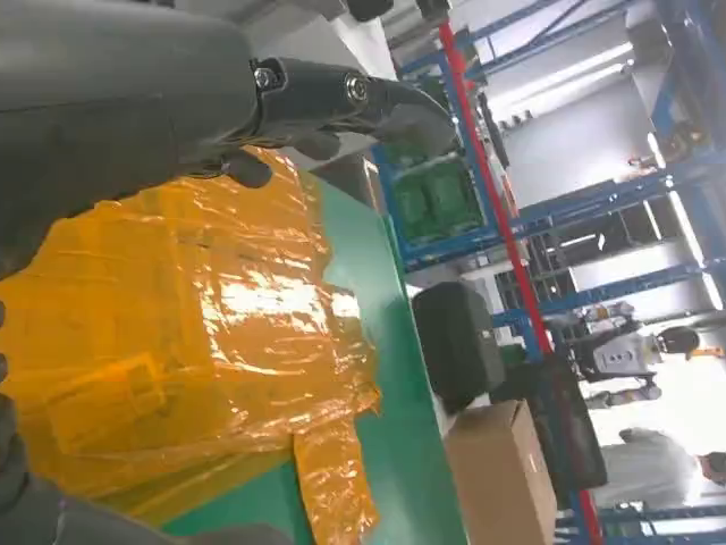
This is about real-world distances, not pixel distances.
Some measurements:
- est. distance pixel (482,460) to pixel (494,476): 3.1 centimetres
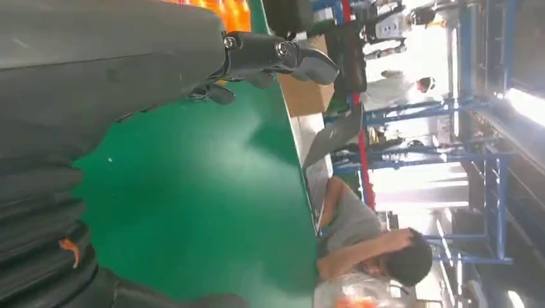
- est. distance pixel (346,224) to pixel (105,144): 101.7 centimetres
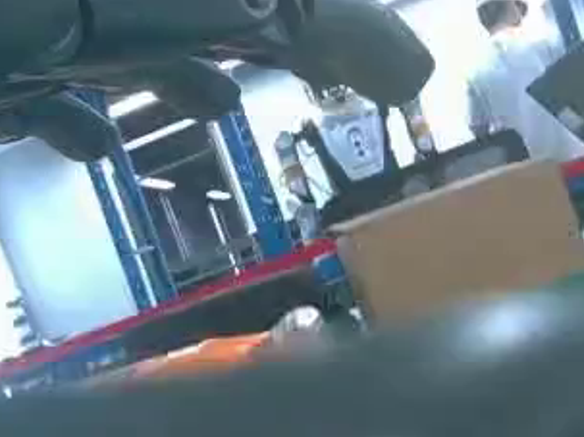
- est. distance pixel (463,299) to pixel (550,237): 10.3 centimetres
